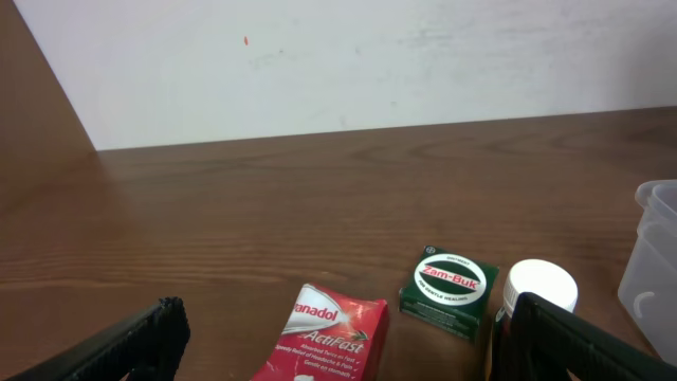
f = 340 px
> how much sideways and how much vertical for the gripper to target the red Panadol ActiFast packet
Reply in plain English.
You point straight at the red Panadol ActiFast packet after moving 1 cm left and 12 cm down.
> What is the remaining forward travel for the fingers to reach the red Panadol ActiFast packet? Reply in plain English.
Depth-wise, along the approach, the red Panadol ActiFast packet lies in front of the fingers by 9 cm.
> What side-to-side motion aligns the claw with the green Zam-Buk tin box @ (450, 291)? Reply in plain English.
The lateral move that lines the hand up with the green Zam-Buk tin box is 9 cm right.
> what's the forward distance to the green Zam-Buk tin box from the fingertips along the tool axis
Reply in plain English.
Counting only the direction the gripper points, the green Zam-Buk tin box is ahead of the jaw tips by 13 cm.
